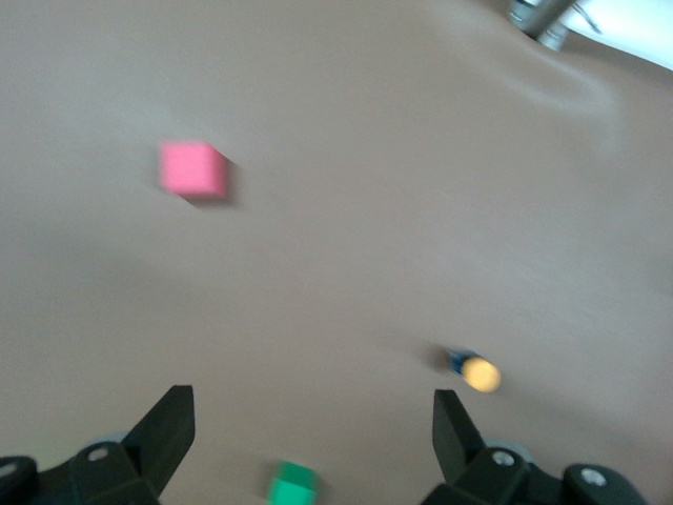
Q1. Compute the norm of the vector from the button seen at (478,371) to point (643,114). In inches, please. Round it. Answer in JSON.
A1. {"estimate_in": 18}

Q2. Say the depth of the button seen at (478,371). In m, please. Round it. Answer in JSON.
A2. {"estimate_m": 0.52}

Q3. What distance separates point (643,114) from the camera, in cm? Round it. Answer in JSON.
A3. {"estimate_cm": 59}

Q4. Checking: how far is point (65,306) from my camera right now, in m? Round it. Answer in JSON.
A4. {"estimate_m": 0.57}

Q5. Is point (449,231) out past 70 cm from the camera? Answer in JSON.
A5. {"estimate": false}

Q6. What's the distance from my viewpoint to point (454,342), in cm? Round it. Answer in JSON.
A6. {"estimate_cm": 59}

